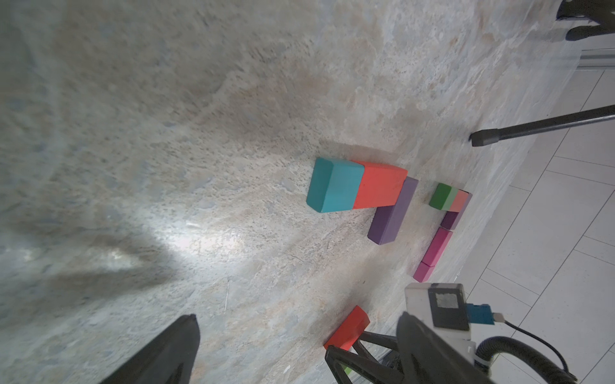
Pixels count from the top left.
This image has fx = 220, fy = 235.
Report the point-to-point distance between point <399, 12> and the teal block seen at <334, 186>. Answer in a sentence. My estimate is 0.101m.
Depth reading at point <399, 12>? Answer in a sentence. Point <399, 12> sits about 0.124m away.
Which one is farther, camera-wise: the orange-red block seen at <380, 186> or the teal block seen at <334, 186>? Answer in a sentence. The farther one is the orange-red block.
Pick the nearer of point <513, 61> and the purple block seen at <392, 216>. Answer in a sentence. The purple block seen at <392, 216> is in front.
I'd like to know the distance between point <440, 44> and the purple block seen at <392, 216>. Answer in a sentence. I'd say 0.126m.
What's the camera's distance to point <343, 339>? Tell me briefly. Depth: 0.239m.
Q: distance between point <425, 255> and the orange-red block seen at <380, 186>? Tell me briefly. 0.262m or so.
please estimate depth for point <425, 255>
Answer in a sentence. It's about 0.351m away.
